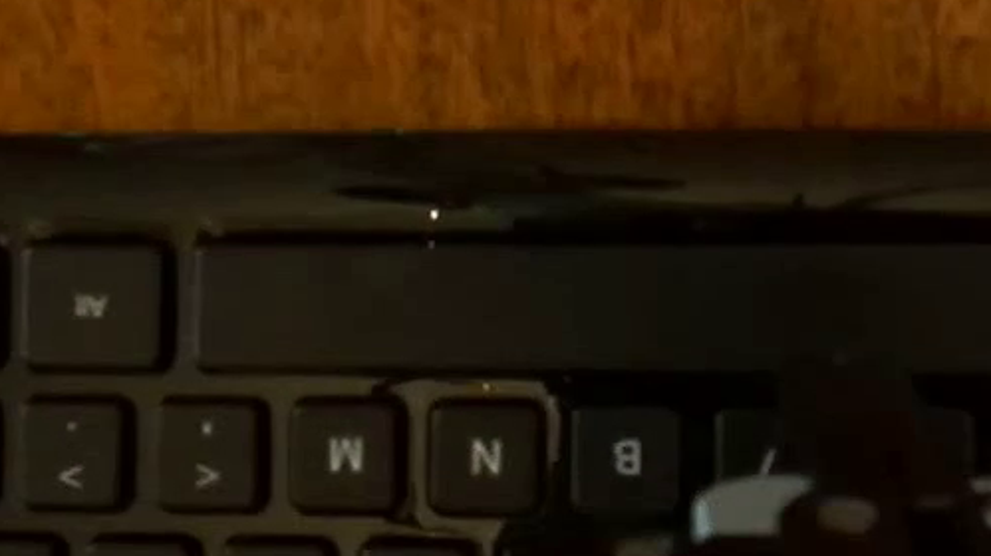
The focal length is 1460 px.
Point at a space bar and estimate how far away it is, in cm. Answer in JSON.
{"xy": [459, 306], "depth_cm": 19.4}
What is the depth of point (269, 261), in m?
0.196
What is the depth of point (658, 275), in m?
0.192
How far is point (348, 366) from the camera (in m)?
0.195
